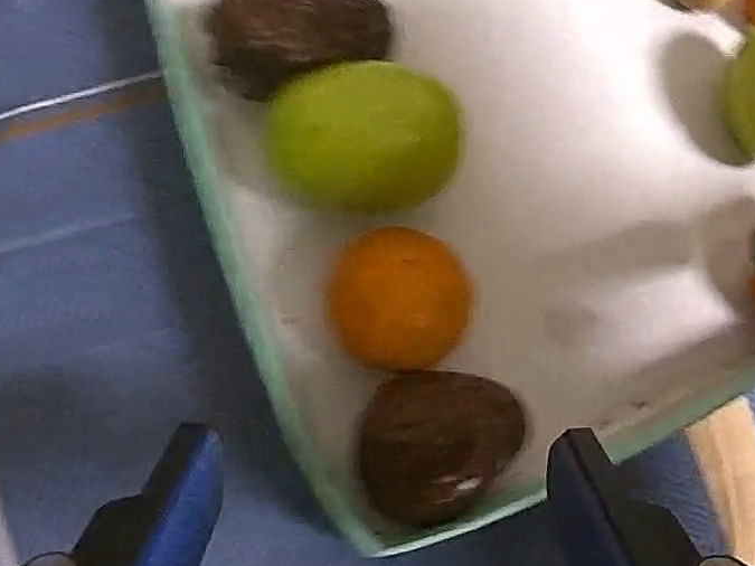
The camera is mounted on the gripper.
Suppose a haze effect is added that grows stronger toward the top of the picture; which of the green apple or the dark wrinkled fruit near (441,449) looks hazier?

The green apple.

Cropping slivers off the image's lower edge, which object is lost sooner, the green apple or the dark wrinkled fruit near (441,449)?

The dark wrinkled fruit.

